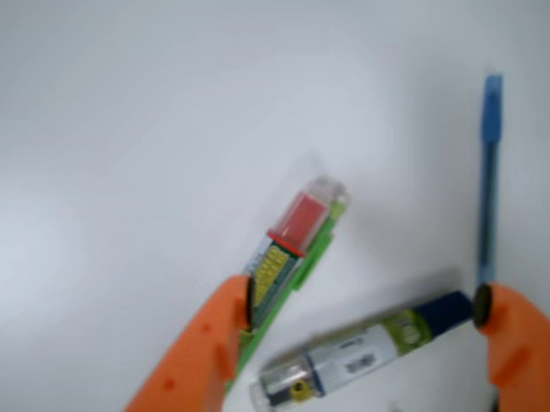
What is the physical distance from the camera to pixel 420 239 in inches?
6.76

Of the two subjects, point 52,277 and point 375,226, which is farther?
point 375,226

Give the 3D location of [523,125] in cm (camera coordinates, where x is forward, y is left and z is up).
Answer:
(18.4, -15.1, 5.4)

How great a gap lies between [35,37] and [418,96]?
190 mm

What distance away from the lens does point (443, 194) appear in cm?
17.3

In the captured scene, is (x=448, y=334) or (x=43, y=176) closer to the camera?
(x=43, y=176)

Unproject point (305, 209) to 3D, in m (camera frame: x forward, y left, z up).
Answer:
(0.134, -0.010, 0.001)

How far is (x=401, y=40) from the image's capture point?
0.535 ft

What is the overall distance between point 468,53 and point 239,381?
227mm

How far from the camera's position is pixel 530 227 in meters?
0.189

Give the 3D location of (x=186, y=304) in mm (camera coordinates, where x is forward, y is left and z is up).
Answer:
(146, 49, -46)

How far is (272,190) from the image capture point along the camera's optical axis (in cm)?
15.2

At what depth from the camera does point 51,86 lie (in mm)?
128

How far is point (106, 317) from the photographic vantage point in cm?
13.8

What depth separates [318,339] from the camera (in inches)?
6.38

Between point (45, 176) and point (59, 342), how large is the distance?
7.6cm

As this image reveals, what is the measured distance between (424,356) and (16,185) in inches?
9.08

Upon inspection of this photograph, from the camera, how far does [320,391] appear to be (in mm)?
141

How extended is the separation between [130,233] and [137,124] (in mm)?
51

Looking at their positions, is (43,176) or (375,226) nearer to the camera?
(43,176)

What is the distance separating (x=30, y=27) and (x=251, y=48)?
97mm
